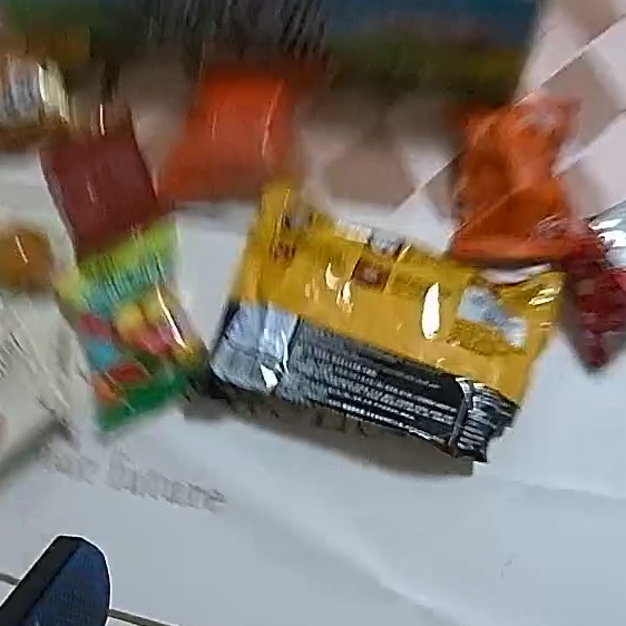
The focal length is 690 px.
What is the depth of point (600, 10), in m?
0.378
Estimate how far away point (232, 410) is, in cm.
32.5
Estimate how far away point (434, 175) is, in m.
0.355
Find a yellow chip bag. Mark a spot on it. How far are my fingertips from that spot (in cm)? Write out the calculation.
Where the fingertips would meet: at (397, 534), depth ≈ 12.9 cm
Yellow chip bag: at (363, 325), depth ≈ 30.9 cm
Forward = object depth - fingertip depth = 30.9 - 12.9 = 18.0 cm
Right of the fingertips ≈ -1.4 cm
Down from the fingertips ≈ -4.5 cm
Distance = √(forward² + right² + down²) = √(18.0² + (-1.4)² + (-4.5)²) = 18.6 cm
